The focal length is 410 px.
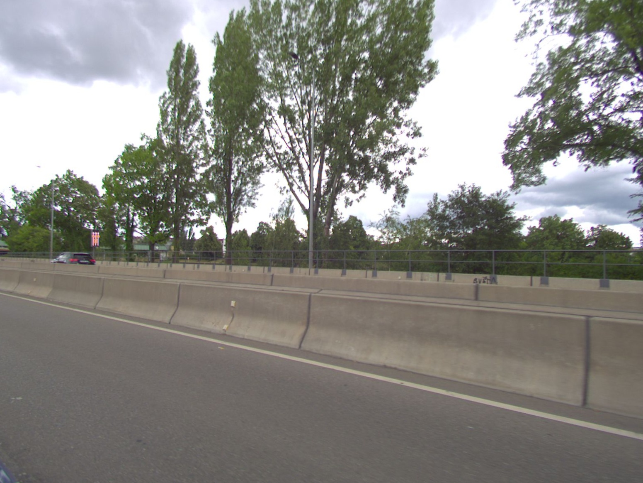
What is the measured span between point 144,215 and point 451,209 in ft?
94.7

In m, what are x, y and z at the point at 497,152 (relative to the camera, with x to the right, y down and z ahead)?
(8.74, -4.30, 21.00)

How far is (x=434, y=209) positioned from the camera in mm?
28531

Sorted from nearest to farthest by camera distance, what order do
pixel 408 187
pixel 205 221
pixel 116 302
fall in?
pixel 116 302, pixel 408 187, pixel 205 221

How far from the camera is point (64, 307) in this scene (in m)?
10.6

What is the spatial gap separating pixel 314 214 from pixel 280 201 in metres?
8.97

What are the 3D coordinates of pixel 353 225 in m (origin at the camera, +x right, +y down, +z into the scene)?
(2.57, -1.23, 33.51)

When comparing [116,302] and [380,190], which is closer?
[116,302]

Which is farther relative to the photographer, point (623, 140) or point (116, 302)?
point (623, 140)

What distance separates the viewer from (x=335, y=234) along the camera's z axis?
31.6 metres

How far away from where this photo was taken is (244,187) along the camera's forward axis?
33107mm

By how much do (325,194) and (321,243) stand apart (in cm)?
308

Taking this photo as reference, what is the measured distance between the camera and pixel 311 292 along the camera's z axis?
620cm

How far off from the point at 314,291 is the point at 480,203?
70.8 feet

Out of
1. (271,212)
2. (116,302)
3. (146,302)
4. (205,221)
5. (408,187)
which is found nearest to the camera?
(146,302)

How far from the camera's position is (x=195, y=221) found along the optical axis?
133 ft

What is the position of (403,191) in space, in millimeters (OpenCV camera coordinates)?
(5029, -2976, 25669)

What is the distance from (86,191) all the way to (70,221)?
15.3 feet

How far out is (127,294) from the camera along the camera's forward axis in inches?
378

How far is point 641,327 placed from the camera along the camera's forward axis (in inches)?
151

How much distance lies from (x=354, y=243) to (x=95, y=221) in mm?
40601

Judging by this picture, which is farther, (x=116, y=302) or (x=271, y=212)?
(x=271, y=212)

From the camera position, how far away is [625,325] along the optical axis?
388cm
